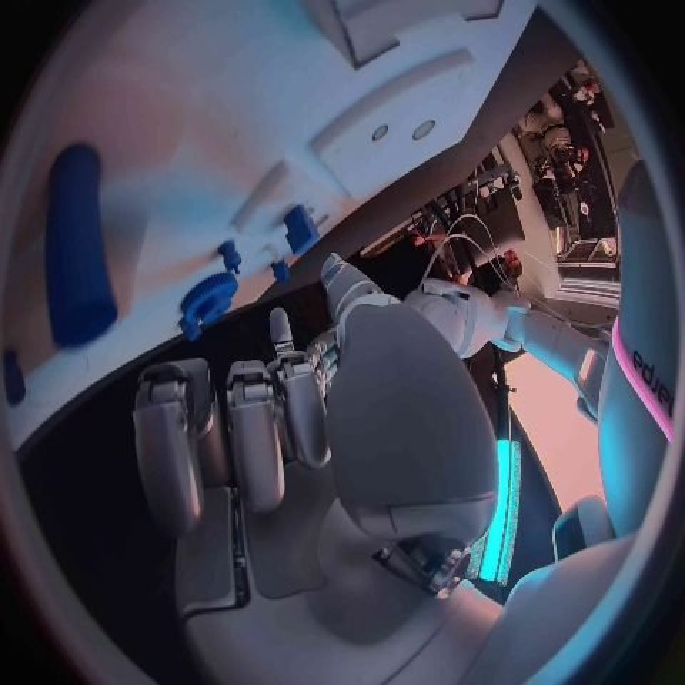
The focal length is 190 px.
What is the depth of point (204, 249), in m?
0.111
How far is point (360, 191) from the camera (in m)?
0.181
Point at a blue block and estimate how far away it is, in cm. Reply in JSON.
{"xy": [303, 234], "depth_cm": 13.8}
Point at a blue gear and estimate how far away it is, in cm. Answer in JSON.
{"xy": [213, 296], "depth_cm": 16.4}
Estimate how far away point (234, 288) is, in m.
0.184
